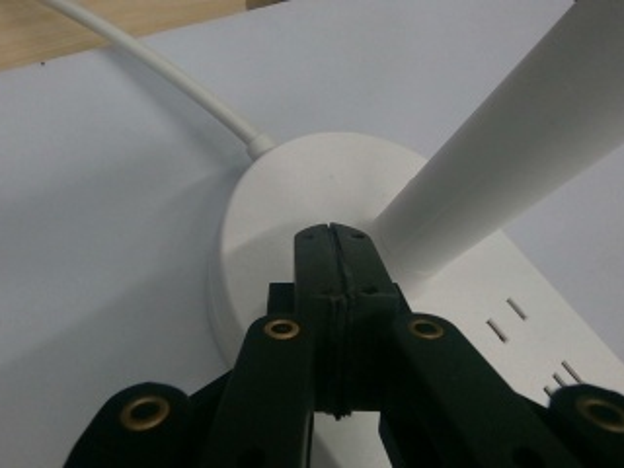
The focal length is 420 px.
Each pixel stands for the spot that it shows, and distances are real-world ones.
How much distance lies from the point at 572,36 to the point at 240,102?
139mm

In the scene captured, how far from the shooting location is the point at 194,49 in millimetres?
187

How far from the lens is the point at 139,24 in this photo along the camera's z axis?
21.3 centimetres

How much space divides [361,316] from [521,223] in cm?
16.2

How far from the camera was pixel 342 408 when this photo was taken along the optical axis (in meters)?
0.08

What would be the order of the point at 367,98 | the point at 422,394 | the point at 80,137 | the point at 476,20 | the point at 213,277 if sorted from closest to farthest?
1. the point at 422,394
2. the point at 213,277
3. the point at 80,137
4. the point at 367,98
5. the point at 476,20

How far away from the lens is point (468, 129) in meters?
0.09

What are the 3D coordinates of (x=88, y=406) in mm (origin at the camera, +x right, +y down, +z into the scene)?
(-61, 47, 111)

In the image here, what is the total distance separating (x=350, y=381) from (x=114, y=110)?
0.14 m

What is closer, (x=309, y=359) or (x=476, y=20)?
(x=309, y=359)

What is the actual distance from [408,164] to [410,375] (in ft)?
0.33

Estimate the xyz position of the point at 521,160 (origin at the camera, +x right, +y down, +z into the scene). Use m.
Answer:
(0.038, -0.013, 0.078)

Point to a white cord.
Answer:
[168,75]

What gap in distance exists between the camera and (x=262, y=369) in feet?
0.20

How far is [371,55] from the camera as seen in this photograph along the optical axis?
23.0 cm

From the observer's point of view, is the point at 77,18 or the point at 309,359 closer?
the point at 309,359

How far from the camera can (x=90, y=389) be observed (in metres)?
0.11

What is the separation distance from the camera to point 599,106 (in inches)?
2.60
